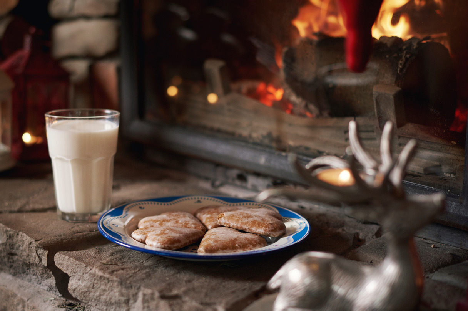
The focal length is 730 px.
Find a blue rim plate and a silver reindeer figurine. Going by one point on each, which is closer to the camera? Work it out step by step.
Blue rim plate: at (155, 206), depth ~ 94.6 cm
Silver reindeer figurine: at (355, 279), depth ~ 67.0 cm
Depths: 67.0 < 94.6
Closer to the camera: silver reindeer figurine
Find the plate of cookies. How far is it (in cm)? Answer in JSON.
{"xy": [203, 227], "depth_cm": 88.0}
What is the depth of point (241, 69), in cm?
114.5
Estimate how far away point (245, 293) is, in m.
0.76
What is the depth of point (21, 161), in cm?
129.1
